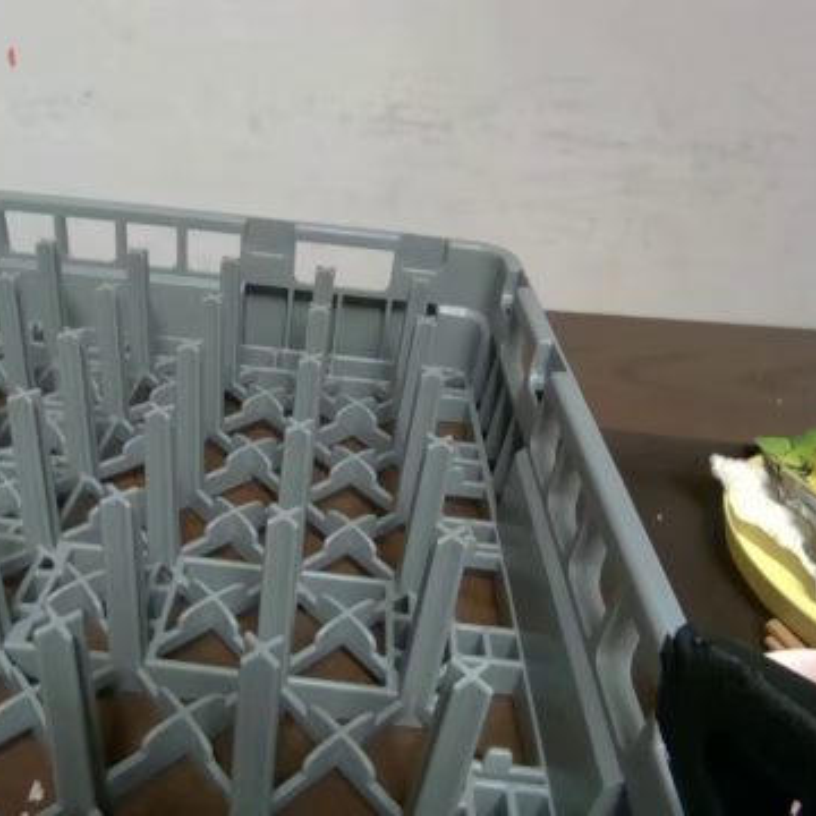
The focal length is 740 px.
The horizontal offset in the image from the tool tip to the yellow plate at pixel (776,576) is 8.6 inches right.
For the fingers to line up with the dish rack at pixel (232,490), the hand should shift 1.4 inches left.
The approach-axis offset between the TCP and the yellow plate is 7.8 inches.
Looking down the gripper's axis, the fingertips are behind the dish rack by 10.1 inches.
